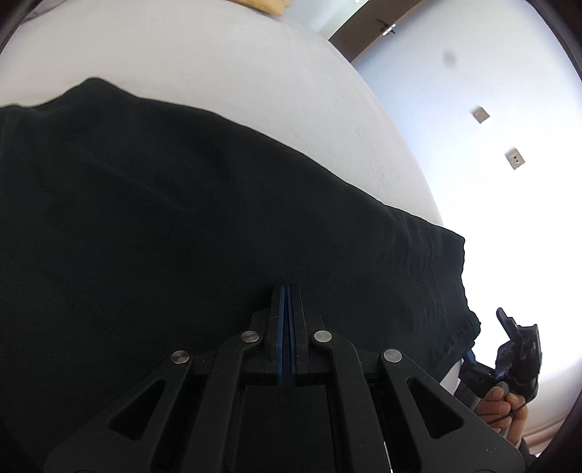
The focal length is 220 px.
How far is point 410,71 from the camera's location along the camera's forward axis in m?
1.248

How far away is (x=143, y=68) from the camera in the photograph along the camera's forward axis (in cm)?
16.3

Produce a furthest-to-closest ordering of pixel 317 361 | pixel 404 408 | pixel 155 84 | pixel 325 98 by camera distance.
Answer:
pixel 325 98, pixel 155 84, pixel 317 361, pixel 404 408

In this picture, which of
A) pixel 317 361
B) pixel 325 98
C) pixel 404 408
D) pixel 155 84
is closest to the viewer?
pixel 404 408

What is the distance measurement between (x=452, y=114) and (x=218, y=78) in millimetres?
1472

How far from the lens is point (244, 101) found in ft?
0.754

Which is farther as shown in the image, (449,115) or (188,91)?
(449,115)

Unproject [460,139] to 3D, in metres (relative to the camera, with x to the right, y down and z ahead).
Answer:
(1.034, -0.574, 0.946)

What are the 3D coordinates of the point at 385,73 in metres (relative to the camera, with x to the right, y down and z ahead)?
(0.898, -1.468, 1.491)

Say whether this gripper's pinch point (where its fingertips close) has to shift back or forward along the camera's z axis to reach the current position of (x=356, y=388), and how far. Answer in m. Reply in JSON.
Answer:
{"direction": "back", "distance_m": 0.081}

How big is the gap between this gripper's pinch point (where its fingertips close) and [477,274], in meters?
1.210

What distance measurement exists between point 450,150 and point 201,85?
1.385 m

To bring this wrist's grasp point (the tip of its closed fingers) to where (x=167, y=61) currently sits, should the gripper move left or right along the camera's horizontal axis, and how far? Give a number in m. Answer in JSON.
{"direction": "left", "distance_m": 0.149}

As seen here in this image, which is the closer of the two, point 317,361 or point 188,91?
point 317,361

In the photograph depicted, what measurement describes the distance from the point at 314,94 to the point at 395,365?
424 millimetres

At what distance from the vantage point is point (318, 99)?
0.351 meters

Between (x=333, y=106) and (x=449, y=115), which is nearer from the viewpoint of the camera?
(x=333, y=106)

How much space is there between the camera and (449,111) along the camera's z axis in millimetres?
988

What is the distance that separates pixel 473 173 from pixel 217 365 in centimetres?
140.0

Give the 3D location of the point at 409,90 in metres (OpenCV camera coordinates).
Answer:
(0.945, -1.117, 1.261)

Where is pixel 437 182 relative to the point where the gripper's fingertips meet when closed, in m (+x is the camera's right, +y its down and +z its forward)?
(0.889, -0.350, 0.951)

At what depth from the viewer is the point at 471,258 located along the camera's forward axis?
87.4 cm

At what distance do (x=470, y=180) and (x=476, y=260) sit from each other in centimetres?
43.9

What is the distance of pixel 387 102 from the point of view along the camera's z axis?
1463 millimetres

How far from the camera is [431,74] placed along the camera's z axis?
1074 millimetres

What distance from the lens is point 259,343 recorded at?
0.075 metres

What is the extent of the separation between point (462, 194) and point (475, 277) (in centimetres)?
45.2
